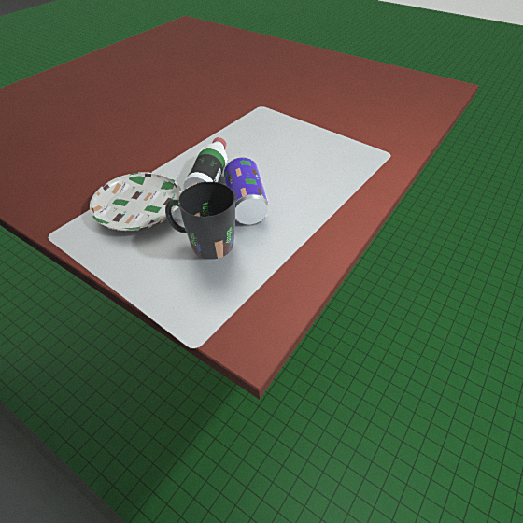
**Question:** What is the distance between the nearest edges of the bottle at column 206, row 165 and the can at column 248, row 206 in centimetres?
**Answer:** 0.9

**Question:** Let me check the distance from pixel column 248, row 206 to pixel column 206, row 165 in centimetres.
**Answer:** 13.3

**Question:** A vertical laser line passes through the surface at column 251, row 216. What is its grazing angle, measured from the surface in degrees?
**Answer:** 0

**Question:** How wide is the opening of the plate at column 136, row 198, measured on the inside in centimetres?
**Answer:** 15.7

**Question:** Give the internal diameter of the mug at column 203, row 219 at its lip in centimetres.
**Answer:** 8.3

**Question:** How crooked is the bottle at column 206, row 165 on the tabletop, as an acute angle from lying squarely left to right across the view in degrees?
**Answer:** 80

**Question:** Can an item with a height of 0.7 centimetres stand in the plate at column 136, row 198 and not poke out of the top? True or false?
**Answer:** True.

